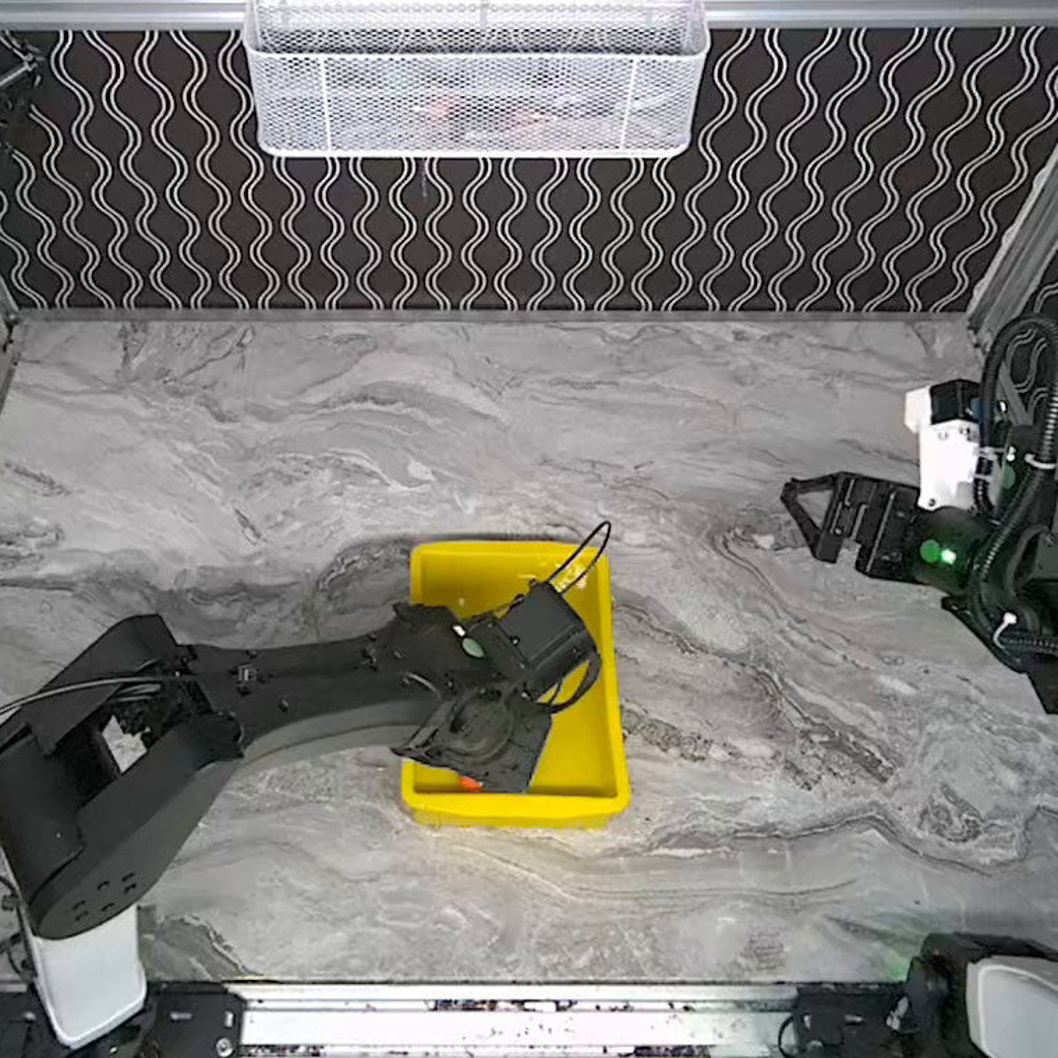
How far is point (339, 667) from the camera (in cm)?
56.9
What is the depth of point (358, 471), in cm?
109.5
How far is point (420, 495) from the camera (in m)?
1.075
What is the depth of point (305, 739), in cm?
54.1
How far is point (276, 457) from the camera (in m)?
1.104
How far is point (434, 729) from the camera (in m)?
0.628
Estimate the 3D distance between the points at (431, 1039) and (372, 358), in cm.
68.1
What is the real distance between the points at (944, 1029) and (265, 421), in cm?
80.1
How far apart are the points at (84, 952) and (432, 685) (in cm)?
23.4
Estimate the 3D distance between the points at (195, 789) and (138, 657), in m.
0.072
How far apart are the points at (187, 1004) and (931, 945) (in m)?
0.532
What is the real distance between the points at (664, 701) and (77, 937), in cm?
57.9
